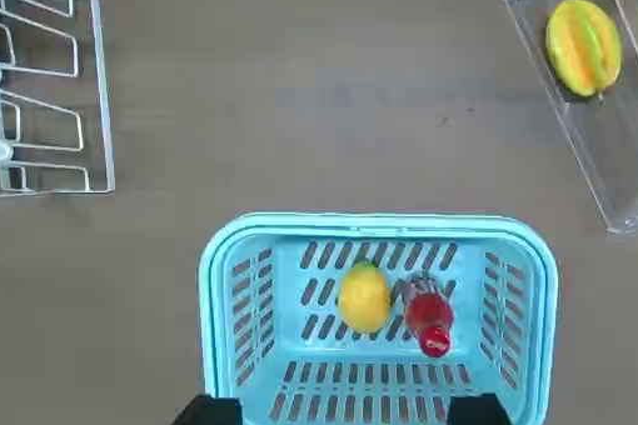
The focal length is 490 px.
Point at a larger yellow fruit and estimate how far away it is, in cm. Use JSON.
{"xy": [582, 45], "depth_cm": 50.6}
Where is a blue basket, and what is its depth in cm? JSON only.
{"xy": [377, 225], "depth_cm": 42.7}
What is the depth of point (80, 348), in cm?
63.2
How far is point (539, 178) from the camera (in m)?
0.590
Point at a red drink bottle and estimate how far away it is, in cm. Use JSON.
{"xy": [428, 316], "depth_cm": 46.4}
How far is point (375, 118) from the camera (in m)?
0.579
